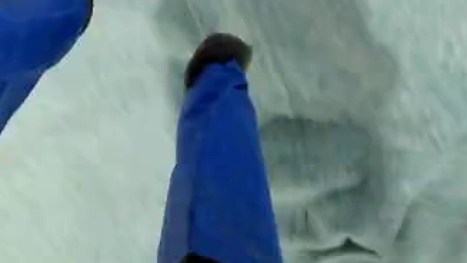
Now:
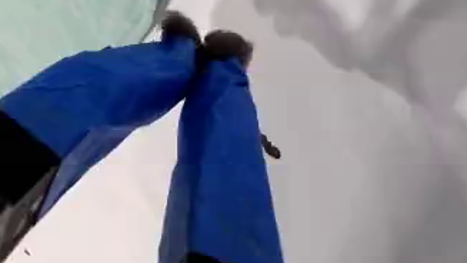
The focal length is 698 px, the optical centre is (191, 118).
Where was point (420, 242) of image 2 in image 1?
out of view
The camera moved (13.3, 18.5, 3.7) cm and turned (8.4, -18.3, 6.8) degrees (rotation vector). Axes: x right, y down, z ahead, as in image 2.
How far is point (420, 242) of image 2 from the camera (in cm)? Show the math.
In image 1: out of view, so can't triangulate
Depth by eye ≈ 18.4 cm
